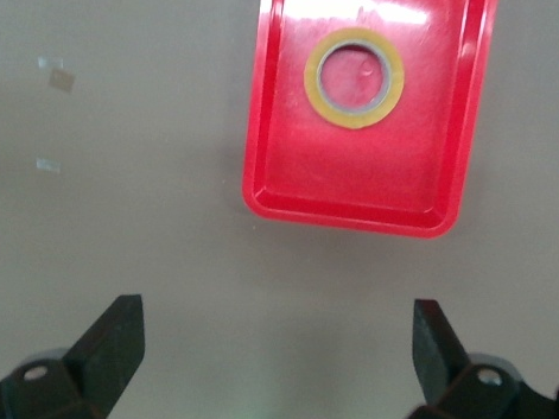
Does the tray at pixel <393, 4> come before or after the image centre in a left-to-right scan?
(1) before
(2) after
2
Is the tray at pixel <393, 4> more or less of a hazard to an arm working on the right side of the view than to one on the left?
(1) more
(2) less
1
